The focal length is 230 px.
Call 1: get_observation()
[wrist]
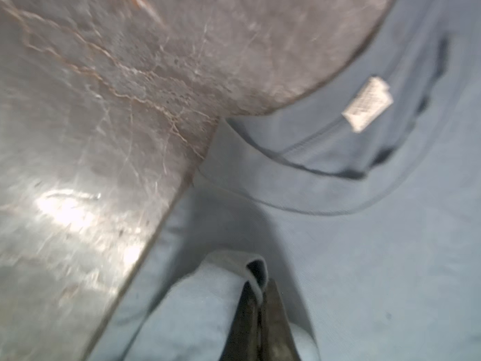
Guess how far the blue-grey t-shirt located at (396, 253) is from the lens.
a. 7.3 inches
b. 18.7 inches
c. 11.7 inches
a.

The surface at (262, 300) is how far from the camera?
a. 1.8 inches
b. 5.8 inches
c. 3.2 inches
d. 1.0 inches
c.

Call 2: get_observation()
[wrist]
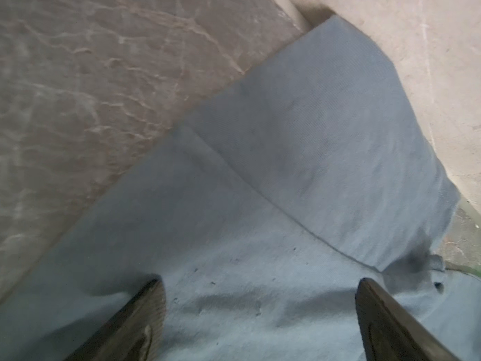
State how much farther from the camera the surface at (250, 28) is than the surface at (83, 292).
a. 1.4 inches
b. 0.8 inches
b.

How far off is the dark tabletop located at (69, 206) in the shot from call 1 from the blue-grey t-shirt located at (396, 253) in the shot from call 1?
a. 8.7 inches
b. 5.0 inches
a.

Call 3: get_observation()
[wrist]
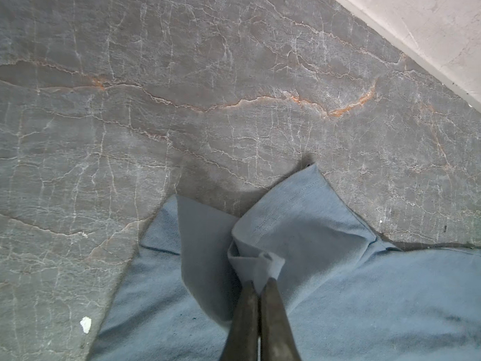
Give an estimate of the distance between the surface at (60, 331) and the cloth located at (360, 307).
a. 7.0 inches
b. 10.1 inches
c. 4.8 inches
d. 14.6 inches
b.

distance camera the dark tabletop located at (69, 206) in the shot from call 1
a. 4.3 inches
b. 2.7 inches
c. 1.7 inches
a.

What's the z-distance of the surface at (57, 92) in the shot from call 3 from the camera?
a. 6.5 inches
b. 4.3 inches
a.

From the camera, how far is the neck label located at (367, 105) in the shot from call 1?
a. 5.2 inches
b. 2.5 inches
a.

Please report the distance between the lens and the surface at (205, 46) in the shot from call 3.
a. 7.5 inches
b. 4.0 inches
a.

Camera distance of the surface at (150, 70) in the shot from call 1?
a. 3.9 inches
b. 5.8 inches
a.

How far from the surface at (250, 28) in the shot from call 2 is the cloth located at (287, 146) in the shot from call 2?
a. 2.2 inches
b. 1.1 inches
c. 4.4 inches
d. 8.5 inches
a.

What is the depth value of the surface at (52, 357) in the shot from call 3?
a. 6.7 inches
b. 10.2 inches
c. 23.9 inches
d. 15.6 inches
a.

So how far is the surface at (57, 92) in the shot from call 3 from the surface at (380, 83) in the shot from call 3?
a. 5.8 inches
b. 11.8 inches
b.

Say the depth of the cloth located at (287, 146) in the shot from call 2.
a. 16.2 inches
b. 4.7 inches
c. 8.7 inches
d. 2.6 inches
b.

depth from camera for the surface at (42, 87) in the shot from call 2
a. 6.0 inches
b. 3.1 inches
b.

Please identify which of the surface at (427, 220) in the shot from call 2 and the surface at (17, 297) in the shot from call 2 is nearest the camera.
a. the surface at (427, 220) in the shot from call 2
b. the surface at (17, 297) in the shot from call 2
b.

